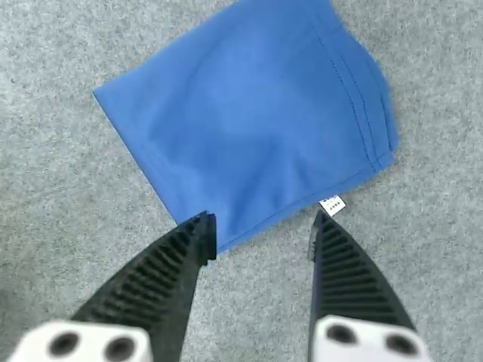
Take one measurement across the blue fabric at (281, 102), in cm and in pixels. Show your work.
True span ≈ 16.9 cm
Opposite edges: (152, 184), (365, 50)
Span in the image = √((365 - 152)² + (184 - 50)²) = 252 px
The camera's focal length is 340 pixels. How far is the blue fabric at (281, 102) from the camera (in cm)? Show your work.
Depth = focal length × true span / span in the image = 340 × 16.9 / 252 = 22.8 cm
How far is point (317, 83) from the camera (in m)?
0.22
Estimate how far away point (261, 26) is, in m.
0.22
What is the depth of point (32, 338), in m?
0.07
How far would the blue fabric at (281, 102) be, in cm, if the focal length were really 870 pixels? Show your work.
Depth = focal length × true span / span in the image = 870 × 16.9 / 252 = 58.3 cm
